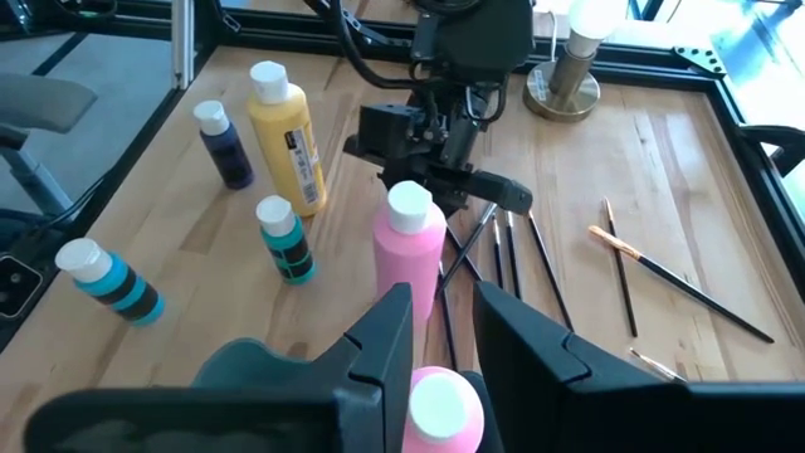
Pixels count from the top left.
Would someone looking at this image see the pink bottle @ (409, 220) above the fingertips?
yes
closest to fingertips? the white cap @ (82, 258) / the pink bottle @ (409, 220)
the pink bottle
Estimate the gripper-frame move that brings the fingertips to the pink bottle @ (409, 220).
left by 0.5 inches, down by 1.0 inches, forward by 5.1 inches
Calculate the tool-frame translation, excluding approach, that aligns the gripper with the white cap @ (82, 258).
left by 9.7 inches, down by 2.7 inches
